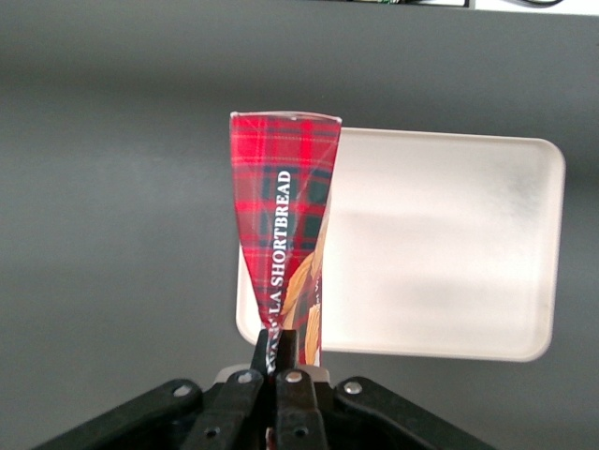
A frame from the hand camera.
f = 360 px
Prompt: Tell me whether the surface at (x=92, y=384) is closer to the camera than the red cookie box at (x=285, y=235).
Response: No

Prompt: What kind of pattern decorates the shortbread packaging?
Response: tartan plaid

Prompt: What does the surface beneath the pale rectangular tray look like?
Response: plain dark grey surface

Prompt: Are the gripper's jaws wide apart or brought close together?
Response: close together

